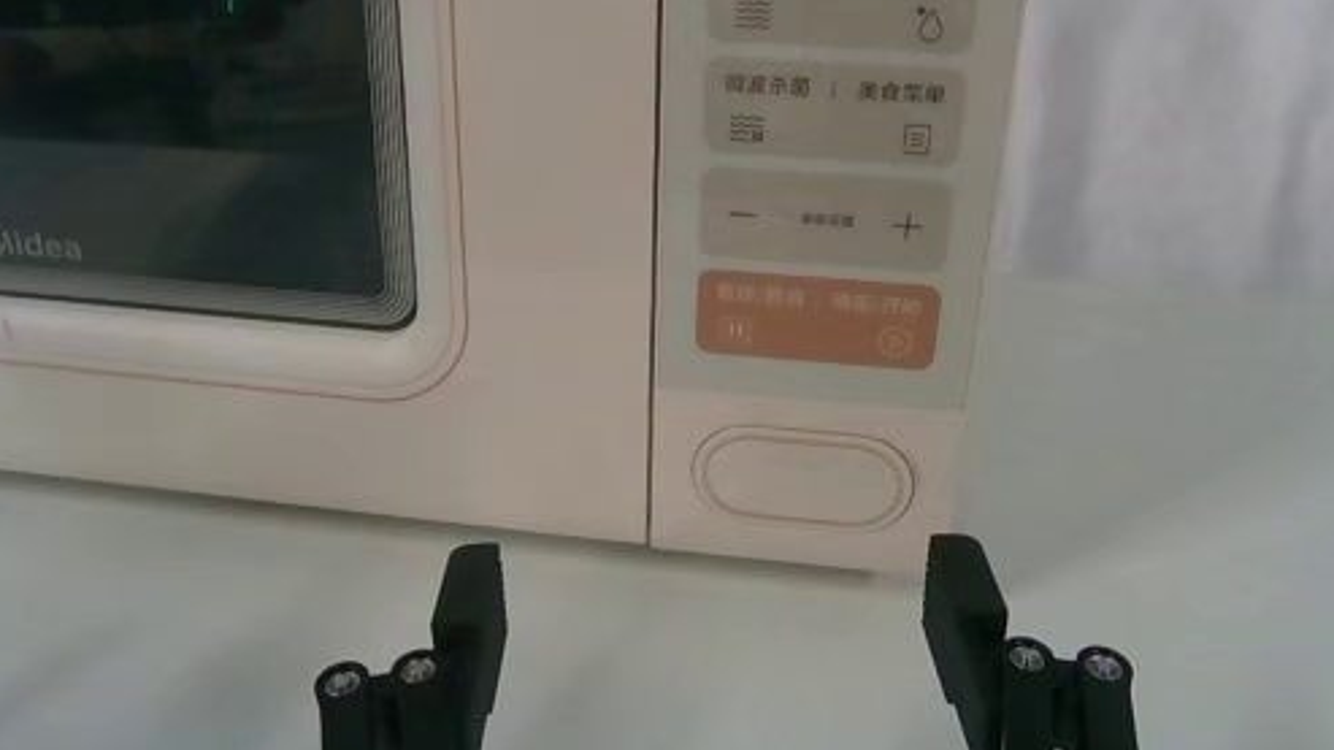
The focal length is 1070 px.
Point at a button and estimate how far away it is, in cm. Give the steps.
Location: (783, 475)
Opposite edges: (693, 465), (909, 487)
Span in pixels = sqrt((909 - 693)^2 + (487 - 465)^2) = 217 px
True span ≈ 5.7 cm
Depth = focal length * true span / span in pixels = 1070 * 5.7 / 217 = 28.1 cm
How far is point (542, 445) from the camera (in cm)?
29.0
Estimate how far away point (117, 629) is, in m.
0.280
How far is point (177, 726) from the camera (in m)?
0.251
